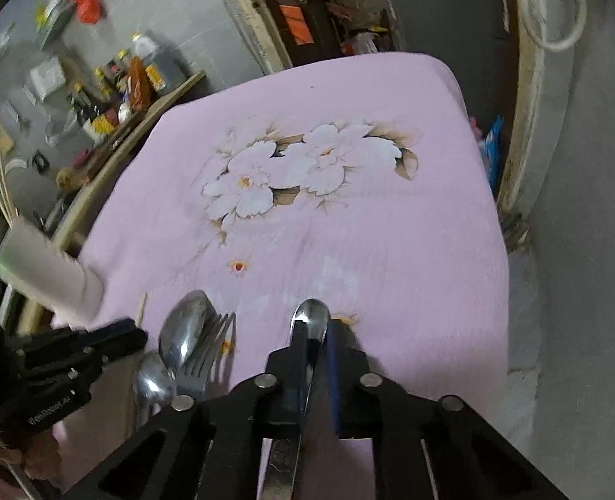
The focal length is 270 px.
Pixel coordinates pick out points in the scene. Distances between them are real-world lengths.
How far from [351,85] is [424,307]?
0.25m

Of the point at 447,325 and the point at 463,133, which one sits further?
the point at 463,133

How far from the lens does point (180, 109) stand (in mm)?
396

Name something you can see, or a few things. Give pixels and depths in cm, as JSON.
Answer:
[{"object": "small steel spoon", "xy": [311, 315], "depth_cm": 12.5}]

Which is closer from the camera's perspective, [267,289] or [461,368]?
[461,368]

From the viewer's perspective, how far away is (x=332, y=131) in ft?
0.71

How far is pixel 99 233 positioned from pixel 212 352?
303mm

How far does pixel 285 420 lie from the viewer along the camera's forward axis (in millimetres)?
66

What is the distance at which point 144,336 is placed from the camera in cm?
15.9

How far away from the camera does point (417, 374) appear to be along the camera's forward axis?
9.9 cm

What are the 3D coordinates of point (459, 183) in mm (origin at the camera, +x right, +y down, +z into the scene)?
(96, -43, 147)

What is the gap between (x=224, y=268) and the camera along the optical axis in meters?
0.17

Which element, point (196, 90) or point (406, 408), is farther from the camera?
point (196, 90)

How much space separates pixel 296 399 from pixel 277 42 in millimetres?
808

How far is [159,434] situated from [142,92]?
2.942 ft

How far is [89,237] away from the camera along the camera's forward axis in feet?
1.00

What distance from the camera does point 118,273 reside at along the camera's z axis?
0.22 meters

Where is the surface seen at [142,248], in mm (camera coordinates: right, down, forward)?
(-160, -3, 225)
